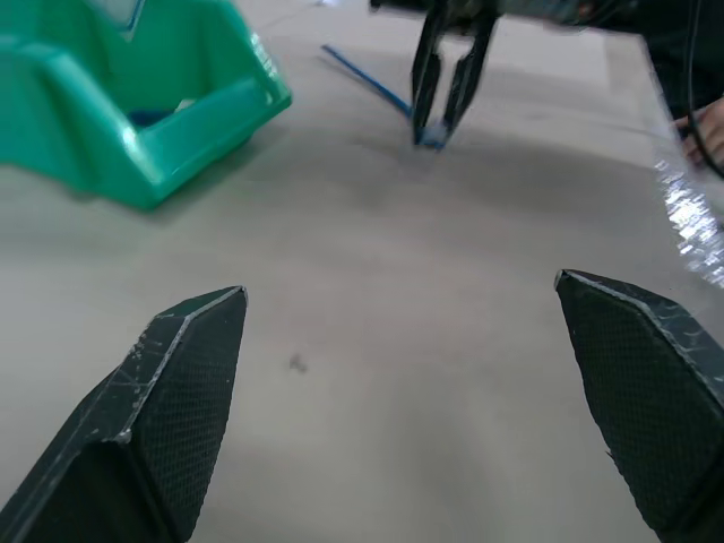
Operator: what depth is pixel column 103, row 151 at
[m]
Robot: 0.206 metres
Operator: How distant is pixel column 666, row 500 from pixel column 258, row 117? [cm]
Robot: 25.9 centimetres
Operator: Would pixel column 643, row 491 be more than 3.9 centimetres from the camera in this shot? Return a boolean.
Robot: true
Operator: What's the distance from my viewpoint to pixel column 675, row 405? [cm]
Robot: 6.2 centimetres
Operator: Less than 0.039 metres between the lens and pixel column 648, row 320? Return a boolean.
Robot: false
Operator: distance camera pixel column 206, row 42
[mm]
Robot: 271 millimetres
